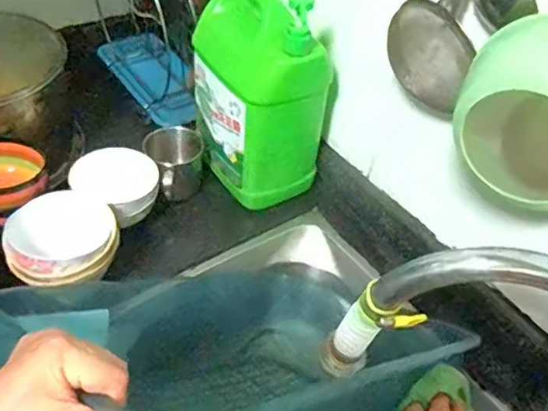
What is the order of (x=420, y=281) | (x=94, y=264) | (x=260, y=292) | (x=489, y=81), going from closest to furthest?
(x=420, y=281), (x=489, y=81), (x=94, y=264), (x=260, y=292)

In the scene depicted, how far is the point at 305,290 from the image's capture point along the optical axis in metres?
0.796

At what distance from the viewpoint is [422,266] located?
40.1cm

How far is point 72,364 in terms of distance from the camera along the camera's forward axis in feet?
1.152

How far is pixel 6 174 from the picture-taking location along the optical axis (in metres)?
0.734

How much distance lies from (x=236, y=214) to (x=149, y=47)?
1.232ft

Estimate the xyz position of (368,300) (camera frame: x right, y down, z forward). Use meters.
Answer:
(0.070, 0.071, 0.428)

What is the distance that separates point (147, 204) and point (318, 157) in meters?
0.262

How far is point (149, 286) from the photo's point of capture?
2.328 ft

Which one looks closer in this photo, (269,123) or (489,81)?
(489,81)

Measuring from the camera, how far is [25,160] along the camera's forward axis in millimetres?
740

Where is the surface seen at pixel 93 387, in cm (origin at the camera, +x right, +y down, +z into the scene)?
(-11.1, 11.2, 35.7)

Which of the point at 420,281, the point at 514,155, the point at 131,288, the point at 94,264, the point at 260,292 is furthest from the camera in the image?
the point at 260,292

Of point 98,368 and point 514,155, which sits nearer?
point 98,368

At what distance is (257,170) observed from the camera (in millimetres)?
771

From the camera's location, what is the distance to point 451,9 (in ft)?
1.779

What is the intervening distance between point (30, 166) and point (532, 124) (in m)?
0.595

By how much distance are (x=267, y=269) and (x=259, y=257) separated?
2.0cm

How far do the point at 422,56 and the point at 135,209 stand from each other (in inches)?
15.56

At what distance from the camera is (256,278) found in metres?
0.779

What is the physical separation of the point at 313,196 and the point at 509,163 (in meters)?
0.339

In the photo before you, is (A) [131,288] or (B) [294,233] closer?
(A) [131,288]

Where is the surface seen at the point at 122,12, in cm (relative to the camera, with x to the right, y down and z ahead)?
(-26.5, -33.6, 100.2)
